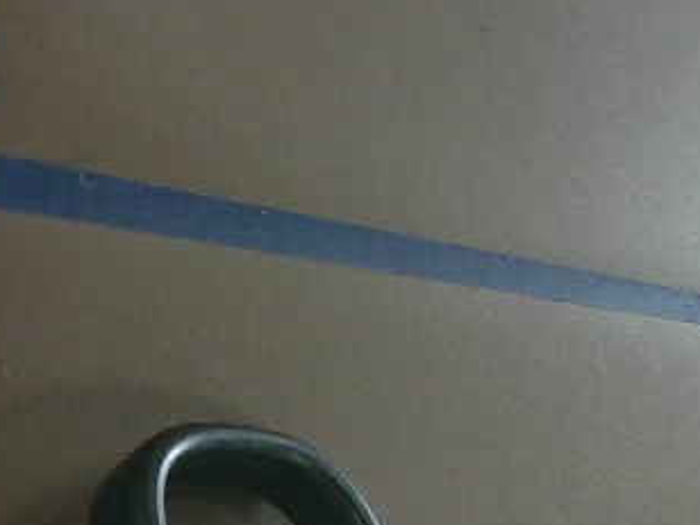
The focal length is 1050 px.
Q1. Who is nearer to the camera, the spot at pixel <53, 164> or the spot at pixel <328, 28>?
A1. The spot at pixel <53, 164>

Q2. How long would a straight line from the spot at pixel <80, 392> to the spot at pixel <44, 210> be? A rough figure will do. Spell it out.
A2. Three centimetres

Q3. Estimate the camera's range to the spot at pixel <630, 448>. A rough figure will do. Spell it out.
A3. Thirty centimetres

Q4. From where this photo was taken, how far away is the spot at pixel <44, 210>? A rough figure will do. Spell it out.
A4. Twenty centimetres

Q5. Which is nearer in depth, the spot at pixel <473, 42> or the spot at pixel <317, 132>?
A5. The spot at pixel <317, 132>

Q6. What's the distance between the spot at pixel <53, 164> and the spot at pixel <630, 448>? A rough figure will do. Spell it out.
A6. Nineteen centimetres

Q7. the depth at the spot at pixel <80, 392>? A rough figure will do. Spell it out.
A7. Twenty centimetres

